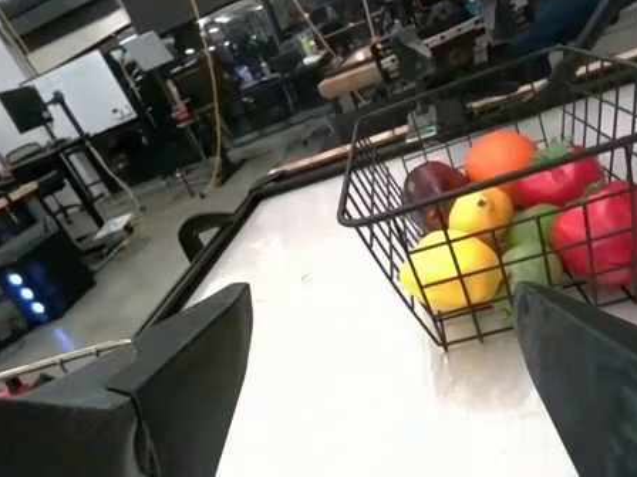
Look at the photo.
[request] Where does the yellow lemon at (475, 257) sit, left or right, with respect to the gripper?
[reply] right
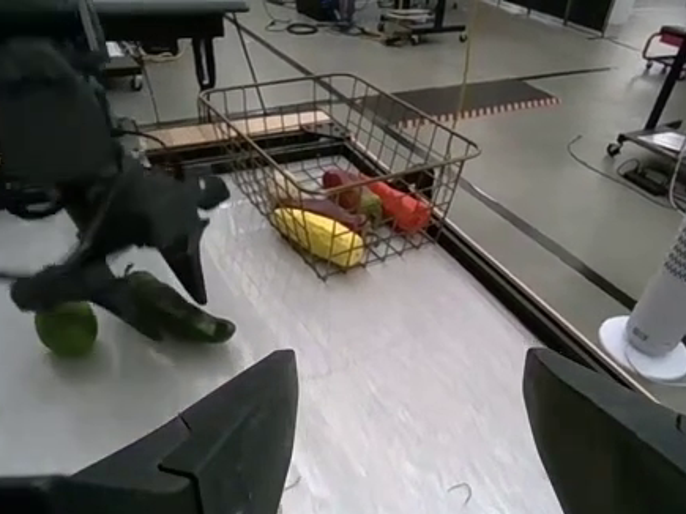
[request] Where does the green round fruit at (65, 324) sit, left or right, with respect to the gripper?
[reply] left
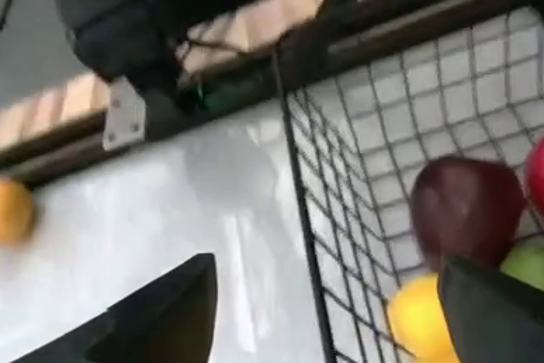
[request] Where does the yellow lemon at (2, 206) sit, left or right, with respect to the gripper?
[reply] left
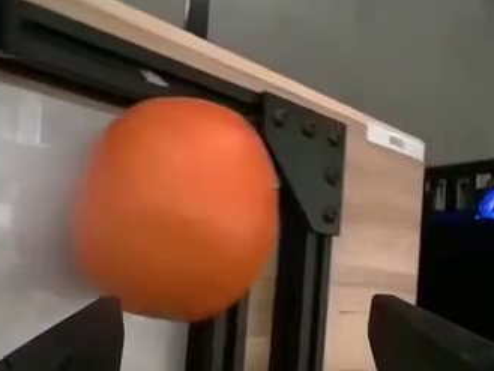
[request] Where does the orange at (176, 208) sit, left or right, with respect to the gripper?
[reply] left
